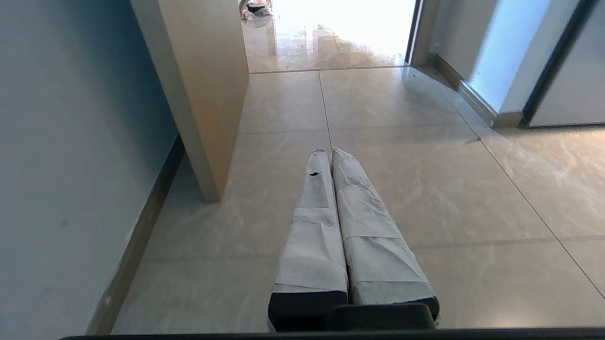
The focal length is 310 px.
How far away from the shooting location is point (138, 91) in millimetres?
938

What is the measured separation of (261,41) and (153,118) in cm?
137.6

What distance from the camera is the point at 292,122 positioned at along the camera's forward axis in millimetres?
1385

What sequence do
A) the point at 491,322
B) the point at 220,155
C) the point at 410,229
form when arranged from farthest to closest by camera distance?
the point at 220,155 → the point at 410,229 → the point at 491,322

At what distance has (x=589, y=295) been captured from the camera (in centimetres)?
76.1

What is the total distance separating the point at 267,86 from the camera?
1656mm

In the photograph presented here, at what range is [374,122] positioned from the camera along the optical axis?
1.36 meters

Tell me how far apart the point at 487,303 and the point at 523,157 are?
0.68 m

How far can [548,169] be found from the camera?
3.606ft

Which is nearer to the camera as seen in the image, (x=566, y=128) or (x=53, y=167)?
(x=53, y=167)

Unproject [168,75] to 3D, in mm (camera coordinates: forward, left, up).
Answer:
(727, 317, 238)

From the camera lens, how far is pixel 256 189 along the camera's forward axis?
42.42 inches

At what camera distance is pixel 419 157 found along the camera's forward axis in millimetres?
1174

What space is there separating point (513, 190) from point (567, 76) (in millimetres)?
494

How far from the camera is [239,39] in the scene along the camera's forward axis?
152.5 cm

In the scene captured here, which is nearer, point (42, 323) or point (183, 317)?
point (42, 323)

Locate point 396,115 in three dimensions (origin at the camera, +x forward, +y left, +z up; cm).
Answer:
(140.2, -42.7, 27.5)

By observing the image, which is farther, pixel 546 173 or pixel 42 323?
pixel 546 173

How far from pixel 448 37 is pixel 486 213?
1.09 metres

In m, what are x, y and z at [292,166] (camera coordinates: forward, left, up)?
(1.157, 0.040, 0.033)

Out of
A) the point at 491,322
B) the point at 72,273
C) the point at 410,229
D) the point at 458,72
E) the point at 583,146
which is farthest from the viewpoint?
the point at 458,72

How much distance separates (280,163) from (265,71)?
2.793 feet

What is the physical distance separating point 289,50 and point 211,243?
60.11 inches
